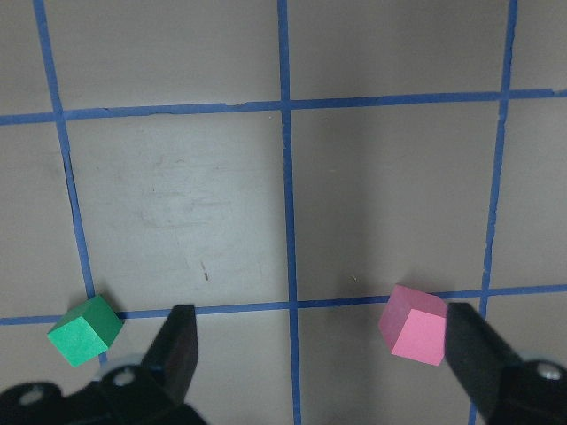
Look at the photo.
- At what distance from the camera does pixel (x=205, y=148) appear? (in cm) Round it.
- roughly 45 cm
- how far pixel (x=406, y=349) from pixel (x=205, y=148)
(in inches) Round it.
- roughly 12 in
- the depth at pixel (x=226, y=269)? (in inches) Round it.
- roughly 19 in
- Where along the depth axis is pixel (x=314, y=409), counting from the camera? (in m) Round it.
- roughly 0.55 m
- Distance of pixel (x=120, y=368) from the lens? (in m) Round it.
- roughly 0.10 m
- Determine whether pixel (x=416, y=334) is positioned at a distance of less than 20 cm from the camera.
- no
